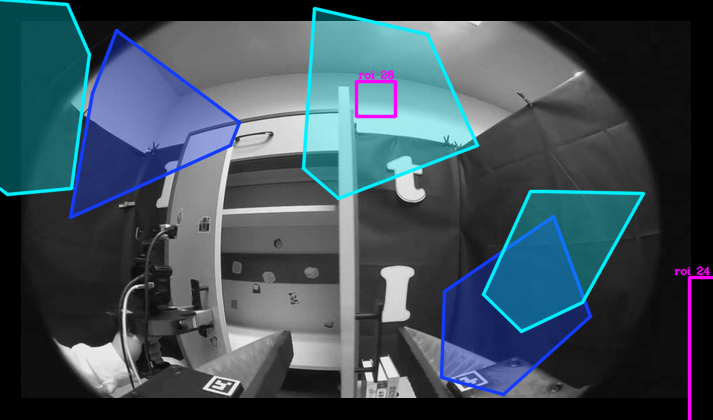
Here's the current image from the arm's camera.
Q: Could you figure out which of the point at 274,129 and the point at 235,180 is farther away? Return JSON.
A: {"answer": "point at 235,180"}
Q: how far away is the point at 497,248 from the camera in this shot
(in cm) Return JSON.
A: {"answer_cm": 25.5}
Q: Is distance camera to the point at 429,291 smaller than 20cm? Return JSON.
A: {"answer": false}
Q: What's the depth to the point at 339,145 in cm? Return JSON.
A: {"answer_cm": 7.7}
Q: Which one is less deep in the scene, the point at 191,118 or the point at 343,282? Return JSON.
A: {"answer": "point at 343,282"}
